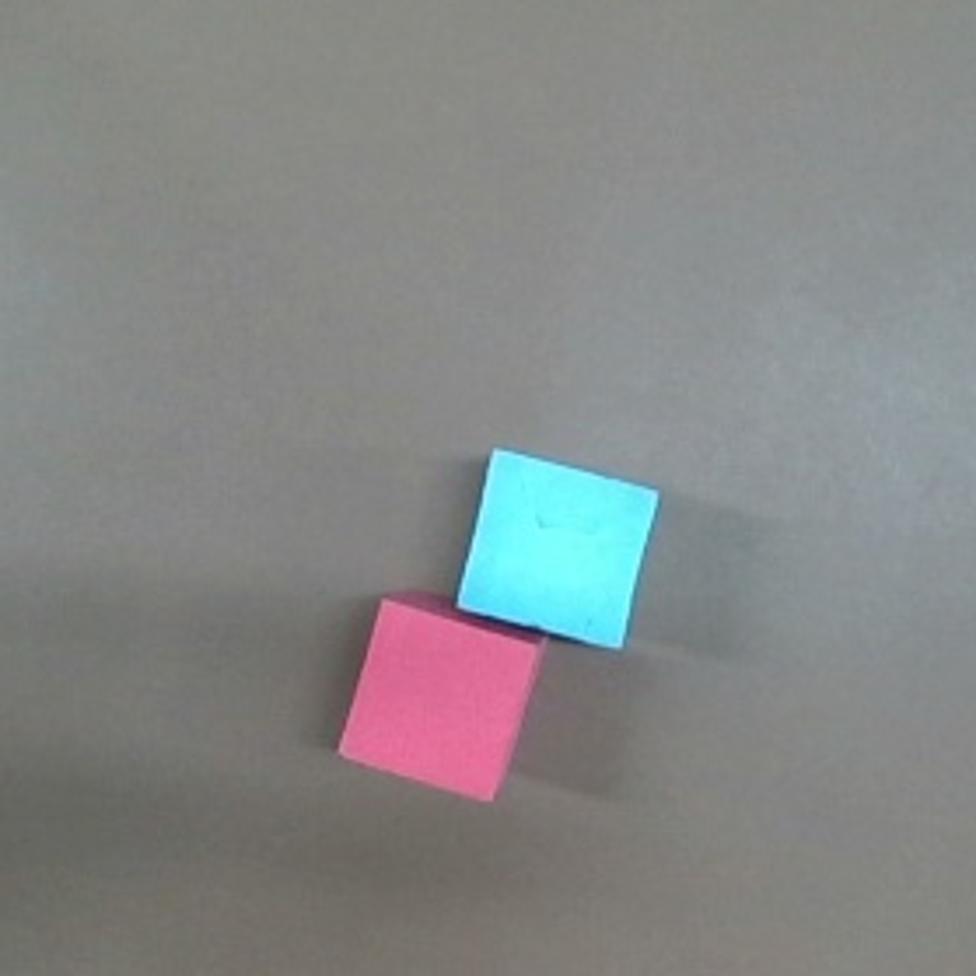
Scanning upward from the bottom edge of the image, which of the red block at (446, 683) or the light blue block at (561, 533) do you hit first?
The red block
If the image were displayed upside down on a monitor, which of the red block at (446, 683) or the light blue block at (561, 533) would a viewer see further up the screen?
The red block
